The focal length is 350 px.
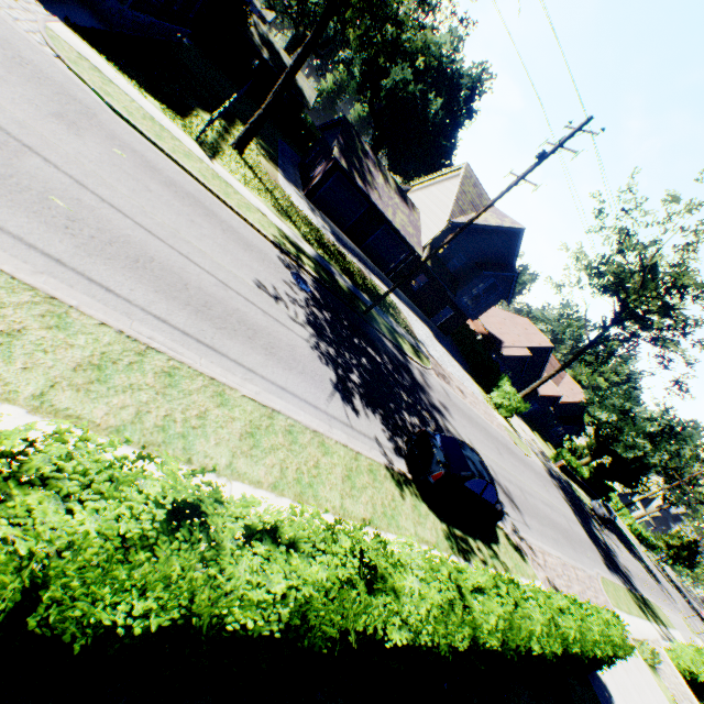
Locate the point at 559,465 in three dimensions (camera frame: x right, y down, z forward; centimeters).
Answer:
(2259, 1240, 3834)

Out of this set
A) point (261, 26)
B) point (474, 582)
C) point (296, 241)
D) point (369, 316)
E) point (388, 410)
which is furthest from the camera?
point (261, 26)

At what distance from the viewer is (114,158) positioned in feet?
30.1

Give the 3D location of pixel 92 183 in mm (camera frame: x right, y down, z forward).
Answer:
(-5775, -3764, 7848)

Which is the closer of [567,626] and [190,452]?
[190,452]

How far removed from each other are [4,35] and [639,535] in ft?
278

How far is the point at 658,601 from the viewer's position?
33656 mm

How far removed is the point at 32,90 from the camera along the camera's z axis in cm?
829

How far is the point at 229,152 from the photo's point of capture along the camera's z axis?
17969 millimetres

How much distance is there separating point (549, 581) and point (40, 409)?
1735 centimetres

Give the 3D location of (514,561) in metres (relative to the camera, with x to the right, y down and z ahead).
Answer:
(5.72, 7.39, 12.41)

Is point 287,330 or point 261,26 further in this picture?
point 261,26

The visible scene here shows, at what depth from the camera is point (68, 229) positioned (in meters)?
6.46

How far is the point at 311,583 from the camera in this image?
351cm

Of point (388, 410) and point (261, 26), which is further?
point (261, 26)

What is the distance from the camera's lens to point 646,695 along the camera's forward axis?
1437 centimetres

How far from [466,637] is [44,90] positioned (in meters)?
14.5

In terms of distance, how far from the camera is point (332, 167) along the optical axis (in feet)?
82.7

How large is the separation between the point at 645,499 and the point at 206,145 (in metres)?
103

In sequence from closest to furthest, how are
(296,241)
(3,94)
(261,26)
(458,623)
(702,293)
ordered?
(458,623) → (3,94) → (296,241) → (702,293) → (261,26)

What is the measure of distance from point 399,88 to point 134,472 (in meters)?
60.4

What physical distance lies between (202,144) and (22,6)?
6.09 m

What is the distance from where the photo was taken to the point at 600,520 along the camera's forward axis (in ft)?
126
